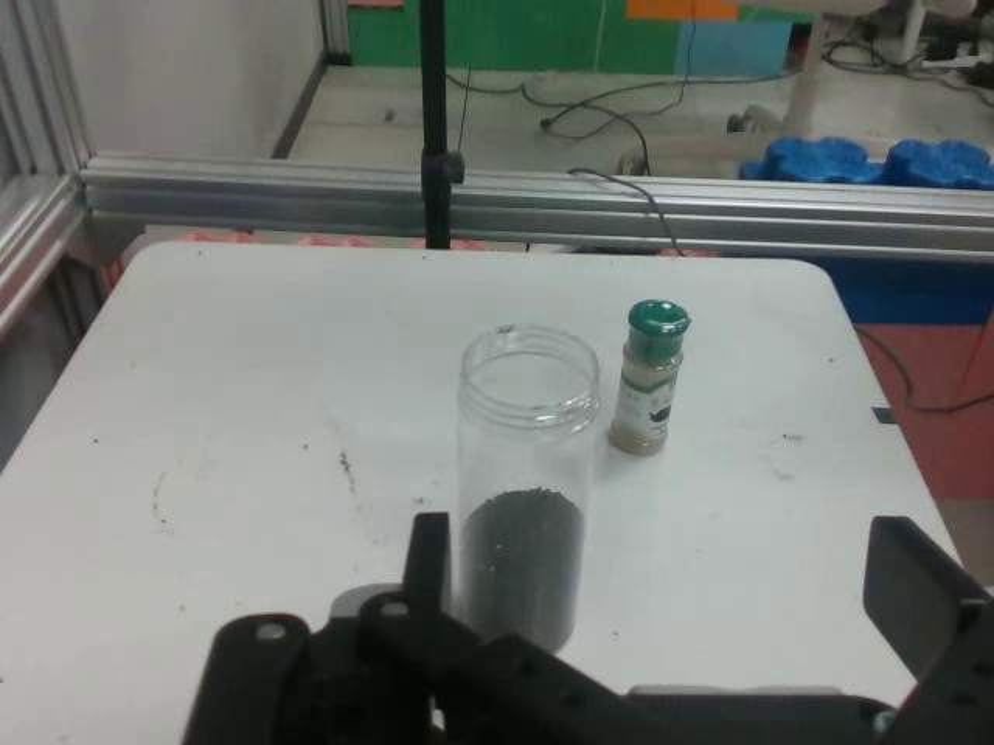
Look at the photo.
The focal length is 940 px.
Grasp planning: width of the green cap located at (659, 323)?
3.4 cm
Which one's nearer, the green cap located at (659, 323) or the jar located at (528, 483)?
the jar
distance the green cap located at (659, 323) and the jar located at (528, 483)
19.4 cm
